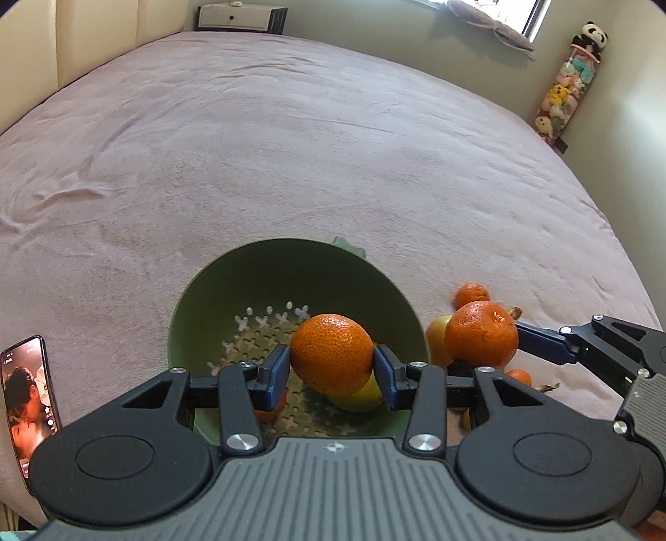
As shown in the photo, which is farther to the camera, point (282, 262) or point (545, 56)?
point (545, 56)

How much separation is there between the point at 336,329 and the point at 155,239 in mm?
287

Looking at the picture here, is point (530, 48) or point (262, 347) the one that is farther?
point (530, 48)

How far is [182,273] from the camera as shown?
1.016 feet

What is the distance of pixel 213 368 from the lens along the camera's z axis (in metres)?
0.26

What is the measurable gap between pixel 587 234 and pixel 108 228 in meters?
1.07

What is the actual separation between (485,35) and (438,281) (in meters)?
2.28

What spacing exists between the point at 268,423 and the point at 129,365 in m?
0.14

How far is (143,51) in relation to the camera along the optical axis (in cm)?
80.9

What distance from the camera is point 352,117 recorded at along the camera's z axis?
65.2cm

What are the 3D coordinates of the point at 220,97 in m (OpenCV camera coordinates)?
(-0.264, -0.421, 0.598)

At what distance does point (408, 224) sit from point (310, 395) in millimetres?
292

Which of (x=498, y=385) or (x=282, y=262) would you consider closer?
(x=498, y=385)

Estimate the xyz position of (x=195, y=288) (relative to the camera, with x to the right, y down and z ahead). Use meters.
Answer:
(-0.108, 0.007, 0.225)

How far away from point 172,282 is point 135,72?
862 mm

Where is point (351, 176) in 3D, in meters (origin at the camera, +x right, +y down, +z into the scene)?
(0.027, -0.169, 0.494)

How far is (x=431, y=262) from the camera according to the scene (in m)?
0.41

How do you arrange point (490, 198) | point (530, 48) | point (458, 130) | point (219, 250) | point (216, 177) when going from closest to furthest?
point (219, 250)
point (216, 177)
point (490, 198)
point (458, 130)
point (530, 48)

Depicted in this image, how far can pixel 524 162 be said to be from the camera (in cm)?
81.2

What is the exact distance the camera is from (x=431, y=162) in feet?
1.98

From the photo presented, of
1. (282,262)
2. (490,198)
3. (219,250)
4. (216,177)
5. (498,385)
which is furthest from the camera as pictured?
(490,198)

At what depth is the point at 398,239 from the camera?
425 millimetres

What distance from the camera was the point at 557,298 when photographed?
437 mm
